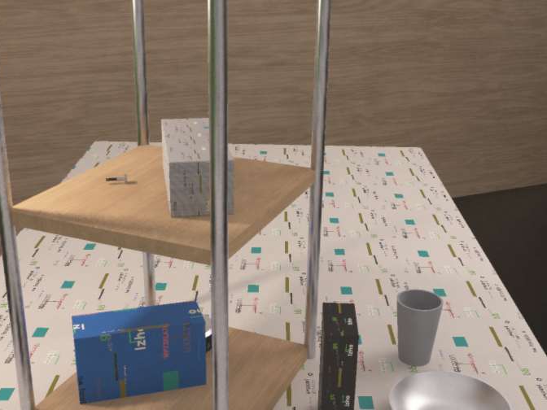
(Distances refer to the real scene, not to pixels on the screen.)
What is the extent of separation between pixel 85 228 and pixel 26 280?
58.1 cm

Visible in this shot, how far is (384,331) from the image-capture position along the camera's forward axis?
3.954 ft

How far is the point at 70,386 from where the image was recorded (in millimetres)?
1018

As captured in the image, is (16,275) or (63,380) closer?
(16,275)

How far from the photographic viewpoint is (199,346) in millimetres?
1004

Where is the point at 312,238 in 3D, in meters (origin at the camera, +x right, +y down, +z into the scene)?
(0.054, 0.047, 1.057)

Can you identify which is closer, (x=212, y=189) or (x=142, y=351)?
(x=212, y=189)

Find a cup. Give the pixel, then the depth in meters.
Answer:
[417, 324], 1.080 meters

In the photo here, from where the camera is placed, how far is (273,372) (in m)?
1.06

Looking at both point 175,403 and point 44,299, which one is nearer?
point 175,403

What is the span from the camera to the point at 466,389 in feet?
3.38

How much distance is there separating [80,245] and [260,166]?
602 mm

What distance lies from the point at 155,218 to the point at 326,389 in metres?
0.29

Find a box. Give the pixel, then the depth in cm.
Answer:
(338, 356), 90.1 cm

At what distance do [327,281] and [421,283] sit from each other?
16.9 cm

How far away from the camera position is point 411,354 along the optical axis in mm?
1105

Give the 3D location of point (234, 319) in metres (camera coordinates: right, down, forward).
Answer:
(-0.064, 0.186, 1.232)

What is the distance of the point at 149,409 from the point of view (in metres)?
0.97

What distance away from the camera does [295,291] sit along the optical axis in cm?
132.7
